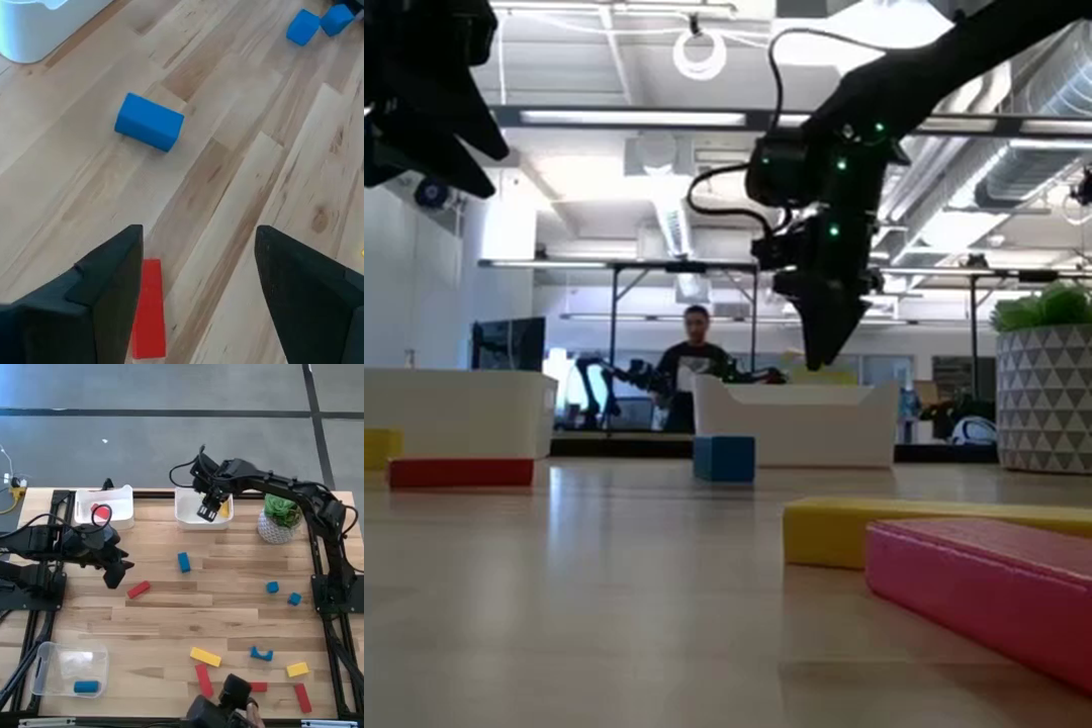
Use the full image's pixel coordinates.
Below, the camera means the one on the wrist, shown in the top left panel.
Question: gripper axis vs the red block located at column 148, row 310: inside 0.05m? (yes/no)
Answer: No.

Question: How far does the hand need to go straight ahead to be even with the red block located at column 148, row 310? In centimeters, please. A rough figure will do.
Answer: 12cm ahead.

